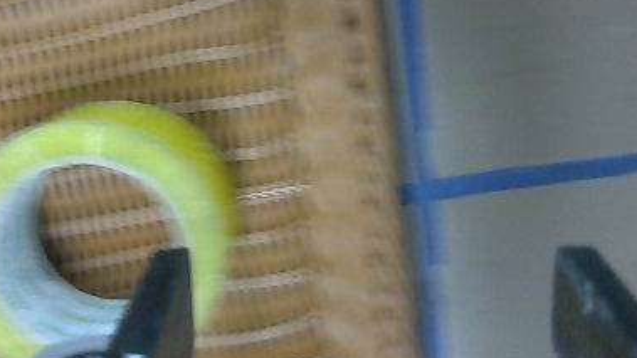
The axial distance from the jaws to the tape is 0.155 meters.
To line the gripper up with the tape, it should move 0.141 meters to the left and 0.086 meters down.
